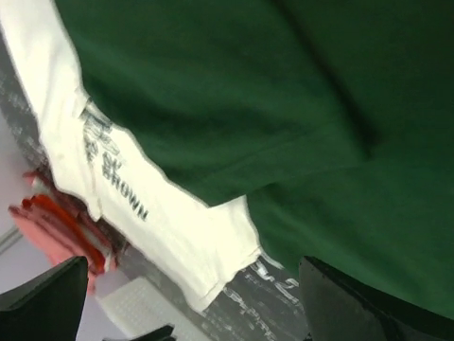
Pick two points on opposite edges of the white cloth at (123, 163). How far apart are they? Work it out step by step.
True size ≈ 35.4 cm
Edges: (4, 36), (231, 278)
Size in the image = sqrt((231 - 4)^2 + (278 - 36)^2) = 332 px
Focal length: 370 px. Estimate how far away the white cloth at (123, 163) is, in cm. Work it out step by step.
Depth = focal length * true size / size in the image = 370 * 35.4 / 332 = 39.5 cm
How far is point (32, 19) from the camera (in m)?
0.333
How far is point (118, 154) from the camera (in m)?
0.413
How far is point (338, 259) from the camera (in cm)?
26.0
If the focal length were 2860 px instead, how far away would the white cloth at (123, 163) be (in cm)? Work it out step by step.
Depth = focal length * true size / size in the image = 2860 * 35.4 / 332 = 305.0 cm
